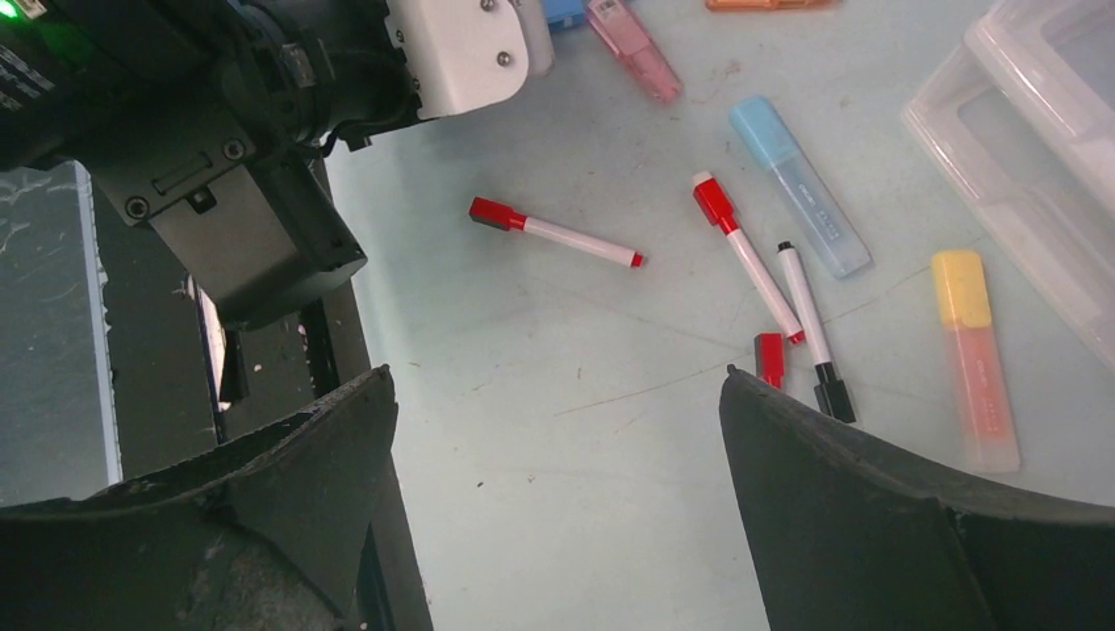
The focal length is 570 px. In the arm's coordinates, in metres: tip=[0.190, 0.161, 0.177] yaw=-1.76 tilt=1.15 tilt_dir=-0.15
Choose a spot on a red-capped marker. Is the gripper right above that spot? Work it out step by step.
Red-capped marker: pixel (489, 213)
Where the gripper would land: (581, 425)
Gap right in the image ≈ -0.053 m
Gap up in the image ≈ 0.121 m
Image right, in the arm's axes = (cos(yaw), sin(yaw)) = (cos(-1.76), sin(-1.76)) = (-0.188, -0.982)
Image up, in the arm's axes = (-sin(yaw), cos(yaw)) = (0.982, -0.188)
Move = gap right × image right + gap up × image up = -0.053 × (-0.188, -0.982) + 0.121 × (0.982, -0.188) = (0.129, 0.029) m
New position = tip + move = (0.190, 0.161) + (0.129, 0.029) = (0.319, 0.190) m
Length of the move = √(0.129² + 0.029²) = 0.132 m
Lined up (within 0.02 m)? 0.132 ≥ 0.02, so no
